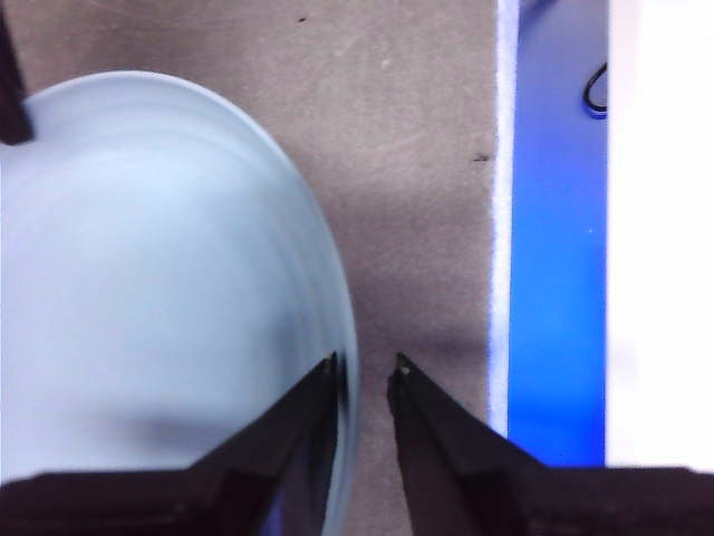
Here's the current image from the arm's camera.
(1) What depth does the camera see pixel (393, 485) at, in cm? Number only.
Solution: 27.5
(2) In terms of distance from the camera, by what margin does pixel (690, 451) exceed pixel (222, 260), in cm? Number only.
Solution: 5.2
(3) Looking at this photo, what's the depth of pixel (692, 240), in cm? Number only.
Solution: 22.4
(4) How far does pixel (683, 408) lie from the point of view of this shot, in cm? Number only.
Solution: 21.9
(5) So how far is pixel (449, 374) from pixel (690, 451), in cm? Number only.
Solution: 10.9
